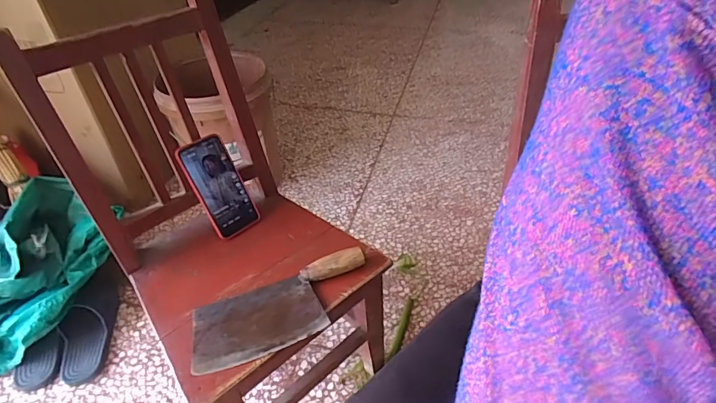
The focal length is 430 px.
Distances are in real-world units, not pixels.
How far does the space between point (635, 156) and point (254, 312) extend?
54.1 cm

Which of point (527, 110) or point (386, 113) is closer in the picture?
point (527, 110)

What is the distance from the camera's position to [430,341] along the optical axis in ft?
1.424

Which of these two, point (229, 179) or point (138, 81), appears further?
point (229, 179)

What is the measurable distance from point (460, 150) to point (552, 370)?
1.360 meters

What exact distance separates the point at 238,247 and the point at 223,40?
1.079 feet

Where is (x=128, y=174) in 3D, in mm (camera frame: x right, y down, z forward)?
(-633, -74, 1171)

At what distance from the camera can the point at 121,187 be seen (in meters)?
1.182

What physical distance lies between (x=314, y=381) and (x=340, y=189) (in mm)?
727

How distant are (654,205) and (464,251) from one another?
101.4 centimetres

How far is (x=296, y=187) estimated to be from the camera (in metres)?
1.335

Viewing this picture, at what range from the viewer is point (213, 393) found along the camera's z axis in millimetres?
510

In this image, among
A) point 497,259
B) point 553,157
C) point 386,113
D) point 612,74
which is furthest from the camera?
point 386,113

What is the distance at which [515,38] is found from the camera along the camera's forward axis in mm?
2182

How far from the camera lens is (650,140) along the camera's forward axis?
0.127 meters

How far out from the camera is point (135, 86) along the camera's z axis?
2.011 ft

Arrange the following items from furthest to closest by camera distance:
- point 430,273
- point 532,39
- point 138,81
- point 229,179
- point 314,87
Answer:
point 314,87, point 430,273, point 229,179, point 138,81, point 532,39

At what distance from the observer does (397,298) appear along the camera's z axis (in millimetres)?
1012

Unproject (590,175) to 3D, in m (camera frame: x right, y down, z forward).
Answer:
(0.078, -0.009, 0.142)

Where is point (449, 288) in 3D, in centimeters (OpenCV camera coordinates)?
(22.1, 20.9, 103.0)

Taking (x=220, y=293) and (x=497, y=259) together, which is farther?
(x=220, y=293)

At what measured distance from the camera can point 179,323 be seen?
1.924 ft

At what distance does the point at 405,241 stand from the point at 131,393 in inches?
27.97
